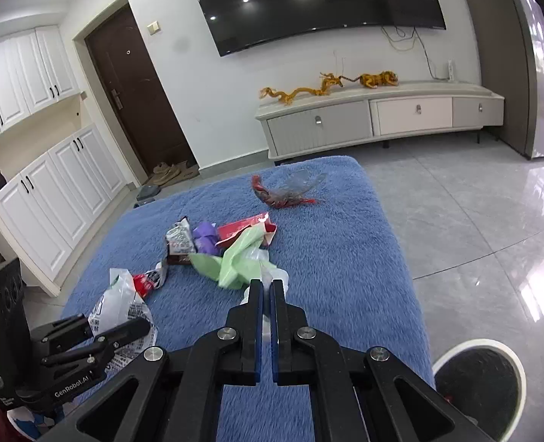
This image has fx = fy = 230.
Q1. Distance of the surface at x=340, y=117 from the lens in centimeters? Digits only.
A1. 115.7

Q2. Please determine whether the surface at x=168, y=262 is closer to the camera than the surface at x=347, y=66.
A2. Yes

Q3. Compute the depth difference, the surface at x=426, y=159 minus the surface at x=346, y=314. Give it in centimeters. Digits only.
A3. 94.2

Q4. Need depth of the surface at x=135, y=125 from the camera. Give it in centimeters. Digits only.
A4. 209.3

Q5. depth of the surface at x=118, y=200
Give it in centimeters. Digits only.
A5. 212.0

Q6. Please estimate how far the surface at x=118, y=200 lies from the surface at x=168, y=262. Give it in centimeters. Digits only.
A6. 239.2

